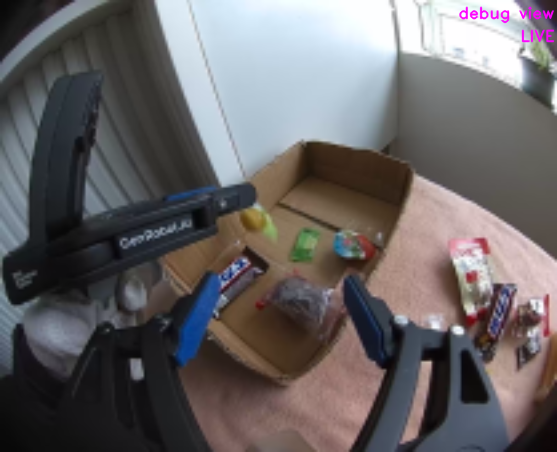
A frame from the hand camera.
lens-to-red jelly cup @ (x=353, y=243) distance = 20.0 centimetres
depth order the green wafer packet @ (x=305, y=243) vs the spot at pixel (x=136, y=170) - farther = the spot at pixel (x=136, y=170)
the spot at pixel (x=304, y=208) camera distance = 27.2 centimetres
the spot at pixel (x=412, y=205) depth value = 24.6 centimetres
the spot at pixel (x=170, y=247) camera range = 7.6 centimetres
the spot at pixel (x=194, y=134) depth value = 22.0 centimetres
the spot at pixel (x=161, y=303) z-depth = 21.7 centimetres
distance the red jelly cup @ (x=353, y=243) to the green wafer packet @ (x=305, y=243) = 5.5 centimetres
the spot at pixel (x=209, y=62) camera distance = 18.0 centimetres
